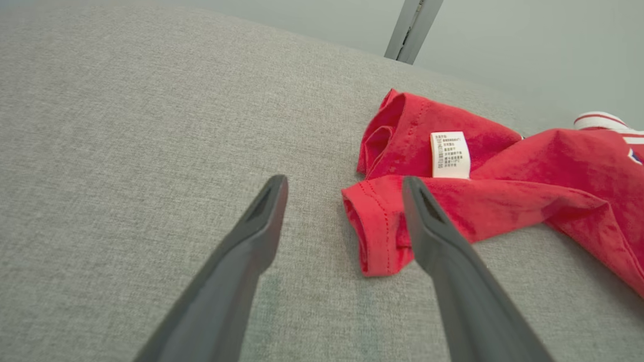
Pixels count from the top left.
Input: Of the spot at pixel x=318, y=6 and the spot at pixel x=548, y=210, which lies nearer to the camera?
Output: the spot at pixel x=548, y=210
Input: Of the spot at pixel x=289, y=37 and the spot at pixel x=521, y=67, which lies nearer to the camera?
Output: the spot at pixel x=289, y=37
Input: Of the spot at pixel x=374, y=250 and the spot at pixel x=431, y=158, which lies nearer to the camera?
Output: the spot at pixel x=374, y=250
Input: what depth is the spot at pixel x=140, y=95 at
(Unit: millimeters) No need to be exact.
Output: approximately 207mm
